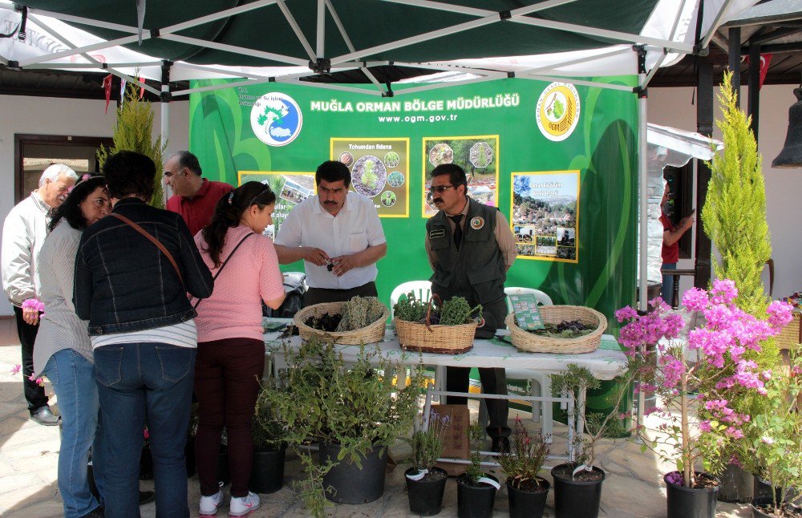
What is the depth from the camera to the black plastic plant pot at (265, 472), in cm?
376.4
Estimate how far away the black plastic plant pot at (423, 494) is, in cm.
351.4
